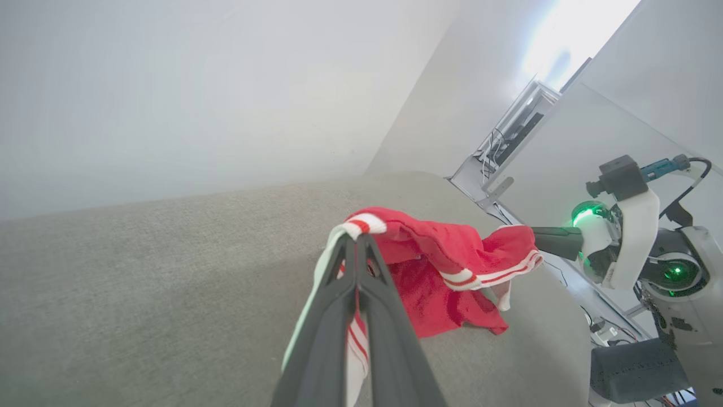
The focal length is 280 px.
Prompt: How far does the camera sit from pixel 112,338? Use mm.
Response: 186 mm

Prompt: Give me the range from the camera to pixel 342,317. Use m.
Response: 0.071 m

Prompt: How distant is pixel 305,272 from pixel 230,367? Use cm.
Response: 10.8 cm

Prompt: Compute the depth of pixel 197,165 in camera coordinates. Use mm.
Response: 424 mm

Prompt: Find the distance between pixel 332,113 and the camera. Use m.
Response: 0.549 m

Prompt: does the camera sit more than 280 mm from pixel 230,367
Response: no

